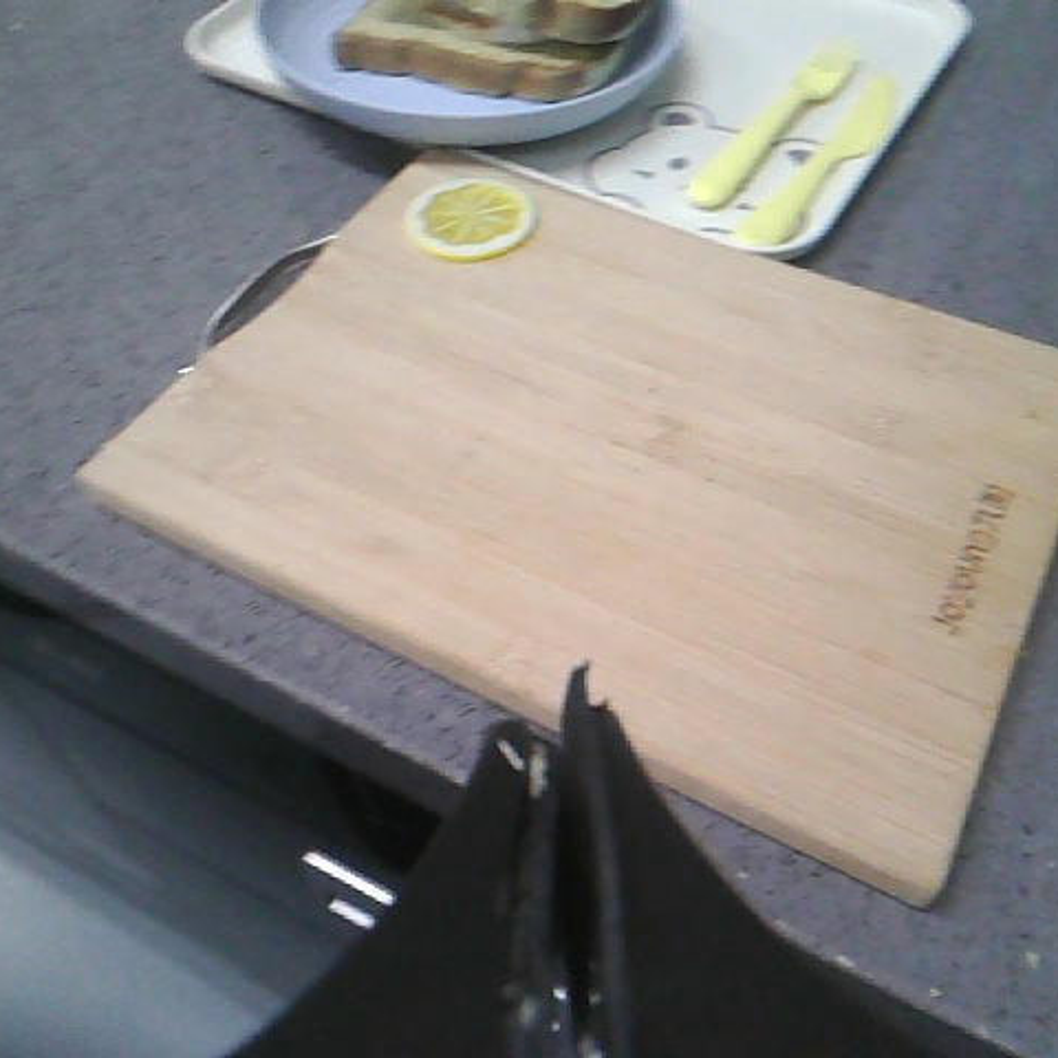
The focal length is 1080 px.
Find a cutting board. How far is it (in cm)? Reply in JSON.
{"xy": [633, 477], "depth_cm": 40.3}
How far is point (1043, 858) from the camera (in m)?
0.329
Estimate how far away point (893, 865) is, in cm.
31.4
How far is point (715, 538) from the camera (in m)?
0.384
